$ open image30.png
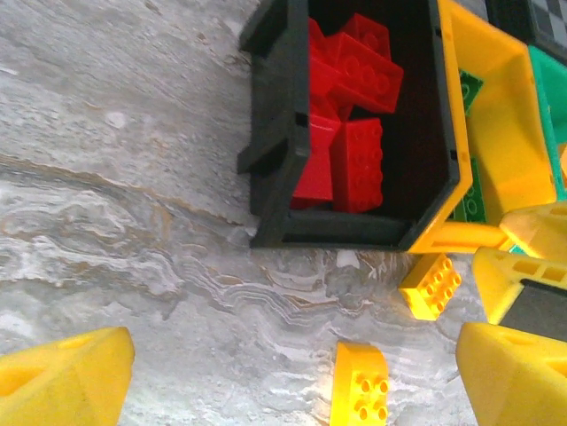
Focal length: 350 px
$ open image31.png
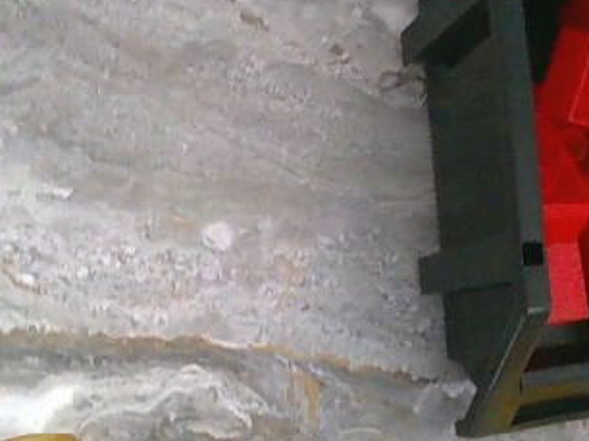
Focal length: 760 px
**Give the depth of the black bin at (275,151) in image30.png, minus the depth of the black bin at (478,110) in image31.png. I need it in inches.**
-2.5 inches

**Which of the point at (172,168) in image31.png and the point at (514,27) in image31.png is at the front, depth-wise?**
the point at (514,27) in image31.png

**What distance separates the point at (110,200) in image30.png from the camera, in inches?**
7.5 inches

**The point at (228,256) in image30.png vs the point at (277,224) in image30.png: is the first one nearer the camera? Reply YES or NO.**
NO

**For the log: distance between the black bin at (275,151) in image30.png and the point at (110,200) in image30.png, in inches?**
3.7 inches

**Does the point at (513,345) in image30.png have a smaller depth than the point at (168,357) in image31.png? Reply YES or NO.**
YES

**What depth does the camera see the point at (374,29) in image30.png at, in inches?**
10.1 inches

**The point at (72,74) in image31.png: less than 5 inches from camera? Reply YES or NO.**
NO

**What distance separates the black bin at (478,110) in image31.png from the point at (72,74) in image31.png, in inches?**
5.4 inches

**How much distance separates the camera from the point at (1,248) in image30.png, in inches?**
6.4 inches

